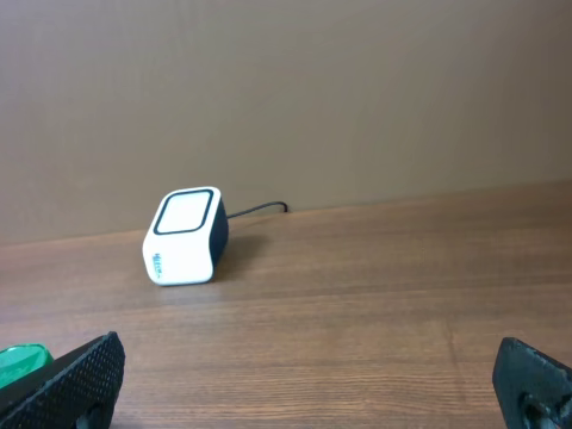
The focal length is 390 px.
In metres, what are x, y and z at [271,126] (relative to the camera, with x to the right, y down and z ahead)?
(-0.022, -0.135, 0.599)

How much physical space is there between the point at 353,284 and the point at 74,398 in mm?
381

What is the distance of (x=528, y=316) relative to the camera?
1.113ft

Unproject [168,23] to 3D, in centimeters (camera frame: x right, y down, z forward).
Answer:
(-16.5, -27.0, 55.3)

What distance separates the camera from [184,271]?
0.493 meters

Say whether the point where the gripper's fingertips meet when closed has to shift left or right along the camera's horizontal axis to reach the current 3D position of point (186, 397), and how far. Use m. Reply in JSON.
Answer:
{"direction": "left", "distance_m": 0.090}

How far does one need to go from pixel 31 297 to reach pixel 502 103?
72.3cm

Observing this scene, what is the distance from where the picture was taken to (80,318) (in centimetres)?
48.1

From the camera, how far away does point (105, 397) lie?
90 mm

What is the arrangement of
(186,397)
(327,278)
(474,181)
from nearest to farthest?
1. (186,397)
2. (327,278)
3. (474,181)

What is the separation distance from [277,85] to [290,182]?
15.5 cm

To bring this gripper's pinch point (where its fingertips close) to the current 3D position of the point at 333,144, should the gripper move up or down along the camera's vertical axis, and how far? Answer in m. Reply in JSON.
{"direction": "up", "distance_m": 0.143}

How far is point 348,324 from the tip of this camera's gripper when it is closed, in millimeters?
300

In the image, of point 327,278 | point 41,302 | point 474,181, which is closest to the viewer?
point 327,278

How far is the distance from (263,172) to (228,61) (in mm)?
175

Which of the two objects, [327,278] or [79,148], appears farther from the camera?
[79,148]

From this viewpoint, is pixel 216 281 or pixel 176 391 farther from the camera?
pixel 216 281

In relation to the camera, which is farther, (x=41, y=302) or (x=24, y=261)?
(x=24, y=261)

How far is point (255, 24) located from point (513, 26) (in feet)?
1.147

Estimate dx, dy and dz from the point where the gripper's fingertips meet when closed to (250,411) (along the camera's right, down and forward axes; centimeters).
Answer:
(-3.3, 12.3, 21.5)

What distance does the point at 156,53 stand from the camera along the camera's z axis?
573 mm

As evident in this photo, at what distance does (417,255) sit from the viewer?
0.466 meters

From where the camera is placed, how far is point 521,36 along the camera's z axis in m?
0.500

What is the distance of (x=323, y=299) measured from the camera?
0.424m

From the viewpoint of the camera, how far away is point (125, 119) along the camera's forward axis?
62.4 centimetres

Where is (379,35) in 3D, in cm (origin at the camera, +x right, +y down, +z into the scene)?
(12.9, -24.7, 52.3)

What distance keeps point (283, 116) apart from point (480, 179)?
1.069 ft
